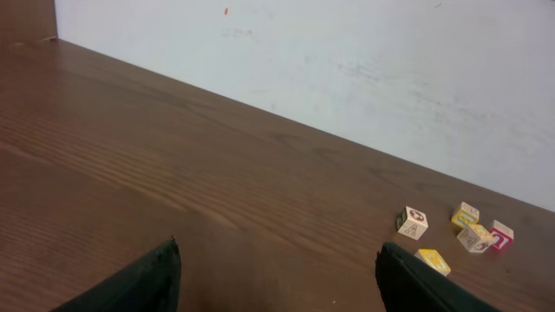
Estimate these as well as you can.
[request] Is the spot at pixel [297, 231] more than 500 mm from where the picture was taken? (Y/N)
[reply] N
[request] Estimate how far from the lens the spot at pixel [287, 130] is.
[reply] 575 mm
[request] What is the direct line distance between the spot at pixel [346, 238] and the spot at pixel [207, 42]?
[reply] 460 mm
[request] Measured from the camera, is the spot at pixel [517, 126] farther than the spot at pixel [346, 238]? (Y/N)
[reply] Y
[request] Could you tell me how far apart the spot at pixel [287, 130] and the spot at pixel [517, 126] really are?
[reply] 458 mm
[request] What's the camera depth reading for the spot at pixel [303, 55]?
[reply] 553 mm
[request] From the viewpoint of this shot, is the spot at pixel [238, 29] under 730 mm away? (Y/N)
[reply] Y
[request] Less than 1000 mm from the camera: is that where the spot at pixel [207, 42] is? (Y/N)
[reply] Y
